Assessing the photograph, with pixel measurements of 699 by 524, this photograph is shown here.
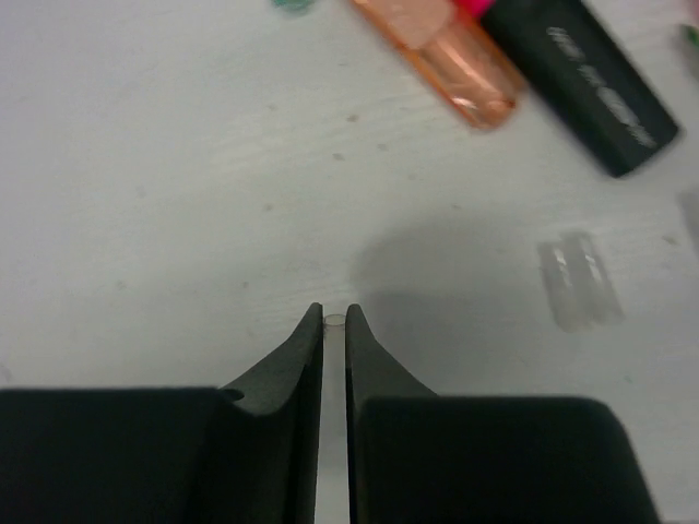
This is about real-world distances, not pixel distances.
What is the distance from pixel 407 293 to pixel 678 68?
0.398 ft

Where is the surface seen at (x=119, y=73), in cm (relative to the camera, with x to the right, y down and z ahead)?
(-10.2, -8.2, 18.1)

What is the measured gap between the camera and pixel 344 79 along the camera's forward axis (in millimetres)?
163

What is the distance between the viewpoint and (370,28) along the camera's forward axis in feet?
0.517

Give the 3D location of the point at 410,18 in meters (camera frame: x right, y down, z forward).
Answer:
(0.018, -0.084, 0.143)

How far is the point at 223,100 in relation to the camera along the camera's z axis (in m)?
0.174

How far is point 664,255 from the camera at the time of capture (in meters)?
0.153

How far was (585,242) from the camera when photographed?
0.158 metres

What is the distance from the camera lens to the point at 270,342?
192 millimetres

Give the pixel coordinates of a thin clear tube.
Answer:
[335,323]

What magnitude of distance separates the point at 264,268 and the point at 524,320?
0.110 meters

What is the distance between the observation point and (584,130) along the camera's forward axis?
142mm

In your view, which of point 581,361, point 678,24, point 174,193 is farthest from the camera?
point 174,193

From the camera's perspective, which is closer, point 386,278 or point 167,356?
point 386,278

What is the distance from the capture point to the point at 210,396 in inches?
1.55

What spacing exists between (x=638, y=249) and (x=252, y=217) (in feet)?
0.495

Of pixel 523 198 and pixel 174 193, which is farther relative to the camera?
pixel 174 193

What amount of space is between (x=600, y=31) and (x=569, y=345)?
11.1 centimetres
